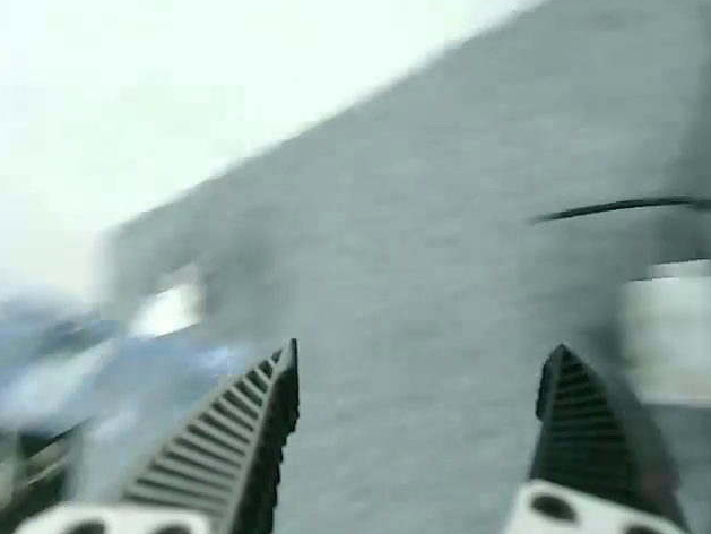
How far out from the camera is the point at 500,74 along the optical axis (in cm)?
31.8

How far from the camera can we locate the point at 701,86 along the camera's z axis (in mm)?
248

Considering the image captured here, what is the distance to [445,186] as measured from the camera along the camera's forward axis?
12.13 inches

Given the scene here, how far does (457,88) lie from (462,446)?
22.0 centimetres

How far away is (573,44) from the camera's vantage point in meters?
0.297

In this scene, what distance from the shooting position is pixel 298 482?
286 millimetres

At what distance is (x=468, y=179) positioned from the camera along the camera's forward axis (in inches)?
11.85

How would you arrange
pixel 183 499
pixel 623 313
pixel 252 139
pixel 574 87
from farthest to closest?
pixel 252 139 > pixel 574 87 > pixel 623 313 > pixel 183 499

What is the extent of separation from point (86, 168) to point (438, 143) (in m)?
0.321

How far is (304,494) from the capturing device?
0.281 m

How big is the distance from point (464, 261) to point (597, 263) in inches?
2.64

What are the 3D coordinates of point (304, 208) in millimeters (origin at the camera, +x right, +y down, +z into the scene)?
(-37, -42, 368)

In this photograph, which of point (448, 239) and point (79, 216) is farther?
point (79, 216)

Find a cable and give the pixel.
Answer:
[625, 206]

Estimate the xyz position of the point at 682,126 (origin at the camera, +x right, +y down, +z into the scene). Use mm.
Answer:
(156, -67, 246)

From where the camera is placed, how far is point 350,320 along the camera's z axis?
1.011 feet

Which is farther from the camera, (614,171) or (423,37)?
(423,37)

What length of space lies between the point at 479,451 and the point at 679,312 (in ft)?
0.349
